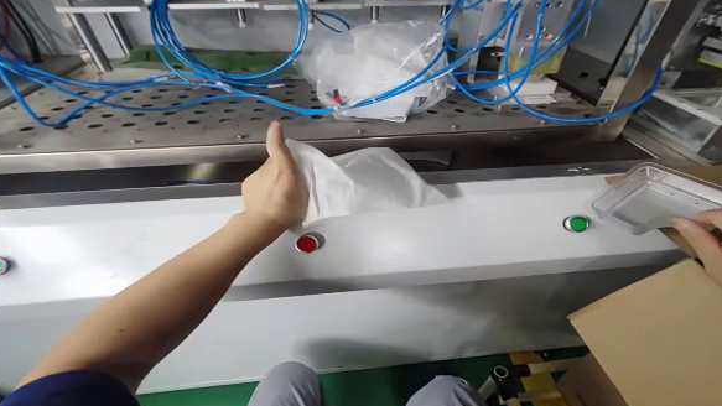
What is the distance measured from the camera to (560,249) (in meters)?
0.52

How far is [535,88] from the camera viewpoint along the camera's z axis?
0.68 meters

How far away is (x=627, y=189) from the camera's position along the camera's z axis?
48.1 centimetres

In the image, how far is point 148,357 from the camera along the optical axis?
34.4cm

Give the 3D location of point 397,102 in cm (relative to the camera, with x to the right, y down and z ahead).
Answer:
(6.4, -22.9, 65.4)

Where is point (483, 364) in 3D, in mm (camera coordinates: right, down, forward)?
(411, 710, 1297)

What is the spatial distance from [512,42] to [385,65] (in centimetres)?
22.5

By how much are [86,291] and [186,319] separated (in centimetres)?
19.9

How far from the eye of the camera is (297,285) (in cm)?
49.9

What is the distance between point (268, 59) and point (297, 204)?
0.69 metres

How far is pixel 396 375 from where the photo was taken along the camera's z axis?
126.5 centimetres

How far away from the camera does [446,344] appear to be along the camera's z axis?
3.496ft

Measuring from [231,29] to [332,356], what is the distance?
1212mm

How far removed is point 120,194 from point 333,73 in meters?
0.51

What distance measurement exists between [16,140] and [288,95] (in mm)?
435

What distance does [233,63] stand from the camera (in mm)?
891

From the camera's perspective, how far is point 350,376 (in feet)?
4.03

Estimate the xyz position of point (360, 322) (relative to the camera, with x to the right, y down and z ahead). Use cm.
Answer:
(0.2, 37.4, 93.8)
